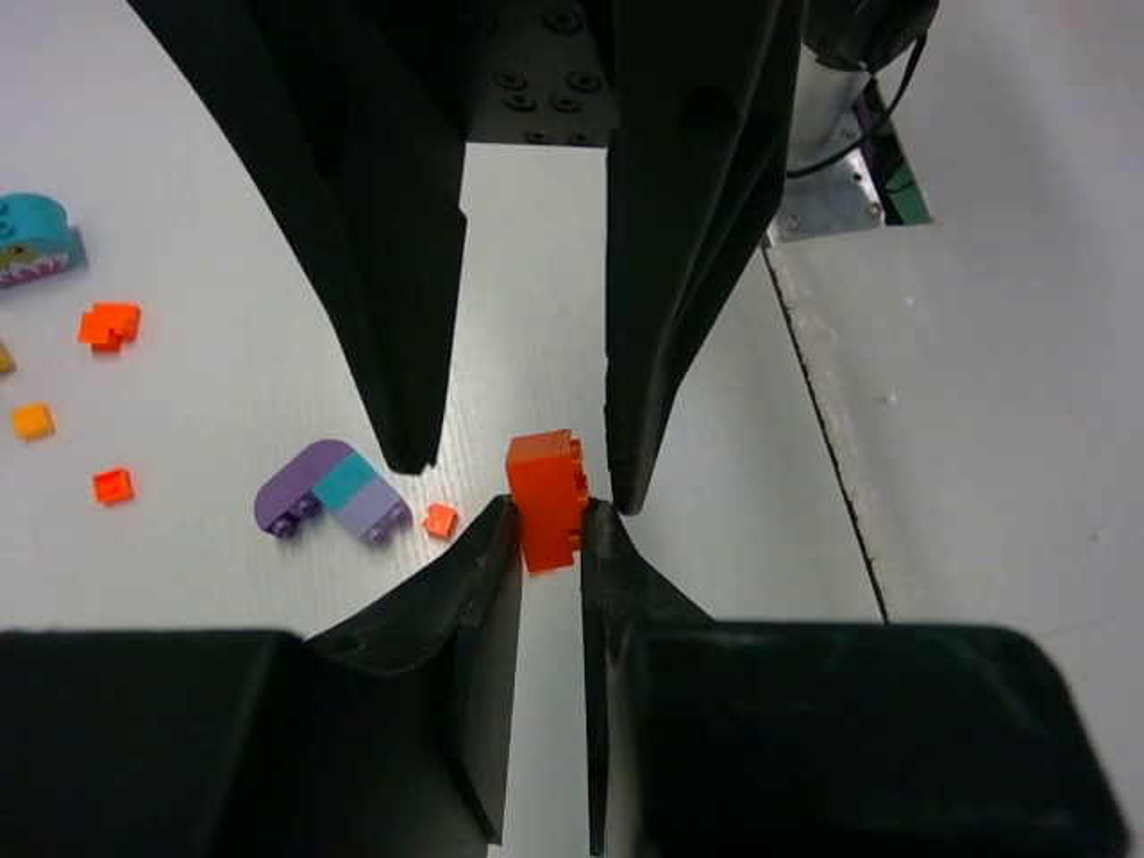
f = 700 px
> A rope from the camera is just long enough to reach the small orange lego at pixel (546, 463). Would it reach the teal brick at pixel (347, 478) too?
(a) no
(b) yes
(a)
> Applying a synthetic depth-of-field filter focused right near the lens, which would lose less detail, the small orange lego at pixel (546, 463) or the teal brick at pixel (347, 478)?
(a) the teal brick
(b) the small orange lego
(b)
> Between the teal brick at pixel (347, 478) and the small orange lego at pixel (546, 463), which would max() with key set to pixel x return, the teal brick at pixel (347, 478) or the small orange lego at pixel (546, 463)?
(a) the teal brick
(b) the small orange lego
(b)
> Does nudging the teal brick at pixel (347, 478) toward the left edge of the picture mean closing in on the small orange lego at pixel (546, 463) sideways?
(a) yes
(b) no
(b)
